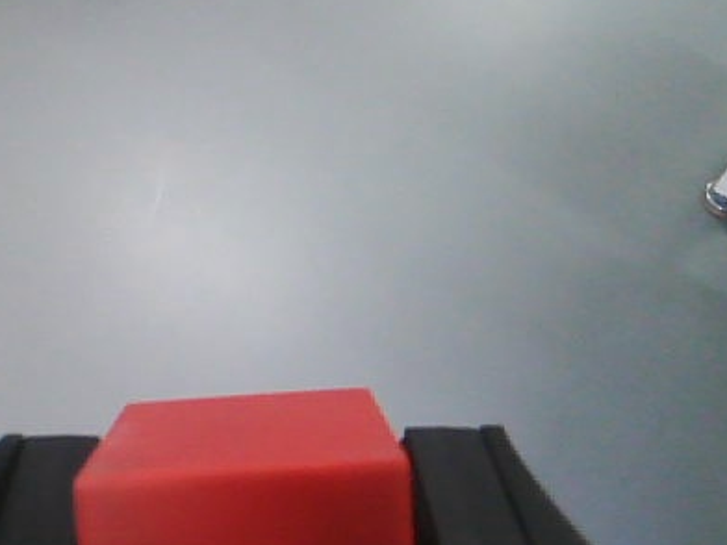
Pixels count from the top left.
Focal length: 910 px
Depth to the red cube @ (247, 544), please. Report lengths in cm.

9.8 cm

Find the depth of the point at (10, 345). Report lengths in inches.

47.2 in

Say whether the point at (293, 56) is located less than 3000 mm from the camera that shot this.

yes

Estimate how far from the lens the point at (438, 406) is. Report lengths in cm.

123.1 cm

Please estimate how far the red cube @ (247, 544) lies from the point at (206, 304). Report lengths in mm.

1196 mm

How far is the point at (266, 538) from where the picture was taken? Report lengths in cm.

9.8 cm

